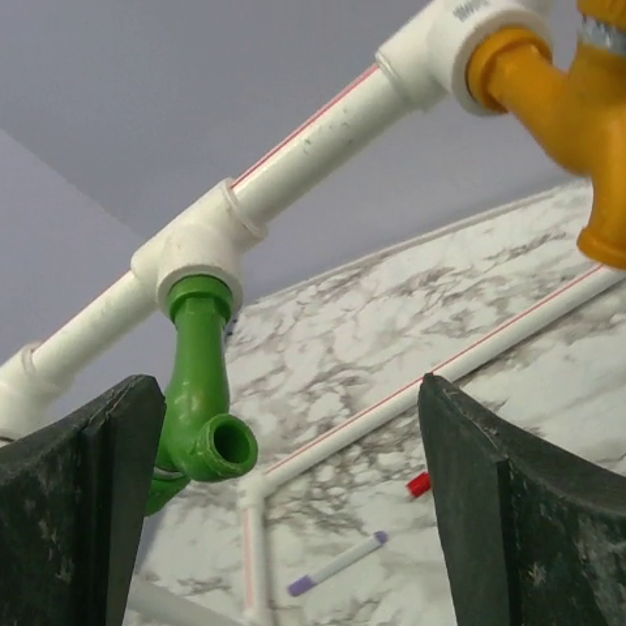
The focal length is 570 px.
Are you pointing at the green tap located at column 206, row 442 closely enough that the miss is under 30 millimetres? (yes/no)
No
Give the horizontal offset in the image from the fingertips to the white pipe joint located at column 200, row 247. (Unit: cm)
About 4 centimetres to the left, I think.
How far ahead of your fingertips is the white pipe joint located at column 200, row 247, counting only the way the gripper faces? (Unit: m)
I'd say 0.10 metres.
